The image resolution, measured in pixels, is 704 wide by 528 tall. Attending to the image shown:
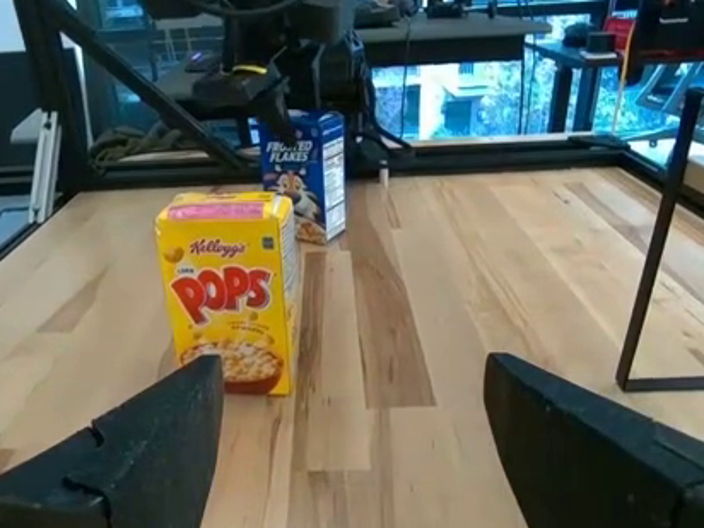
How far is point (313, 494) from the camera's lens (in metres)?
0.29

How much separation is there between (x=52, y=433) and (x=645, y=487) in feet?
1.15

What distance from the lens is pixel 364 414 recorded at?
34.1 cm

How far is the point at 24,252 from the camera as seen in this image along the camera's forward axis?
56.4 centimetres

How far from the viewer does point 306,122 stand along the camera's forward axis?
20.43 inches

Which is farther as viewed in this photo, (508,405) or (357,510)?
(357,510)

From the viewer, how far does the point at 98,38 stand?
2.162ft

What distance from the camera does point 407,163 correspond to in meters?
0.76

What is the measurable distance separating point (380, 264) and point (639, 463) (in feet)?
1.51

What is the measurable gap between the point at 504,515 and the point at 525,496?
8.23 inches

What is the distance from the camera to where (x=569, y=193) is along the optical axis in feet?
2.23

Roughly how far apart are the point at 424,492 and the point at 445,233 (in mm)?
338

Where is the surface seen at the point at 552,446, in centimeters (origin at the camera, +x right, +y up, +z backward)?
(2.9, -2.7, -8.2)

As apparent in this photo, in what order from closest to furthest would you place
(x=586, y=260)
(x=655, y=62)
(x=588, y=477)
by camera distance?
(x=588, y=477) < (x=586, y=260) < (x=655, y=62)

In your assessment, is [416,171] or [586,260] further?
[416,171]

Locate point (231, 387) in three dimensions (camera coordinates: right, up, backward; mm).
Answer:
(-79, -80, -353)

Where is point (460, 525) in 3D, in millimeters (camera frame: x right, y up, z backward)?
(52, -127, -270)

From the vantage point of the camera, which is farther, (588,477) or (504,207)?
(504,207)

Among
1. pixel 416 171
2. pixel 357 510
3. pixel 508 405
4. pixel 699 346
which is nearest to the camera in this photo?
pixel 508 405

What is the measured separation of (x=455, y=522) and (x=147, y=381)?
219 mm

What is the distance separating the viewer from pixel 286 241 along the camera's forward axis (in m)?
0.32

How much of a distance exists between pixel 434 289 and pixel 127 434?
1.379 feet

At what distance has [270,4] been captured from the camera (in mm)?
442
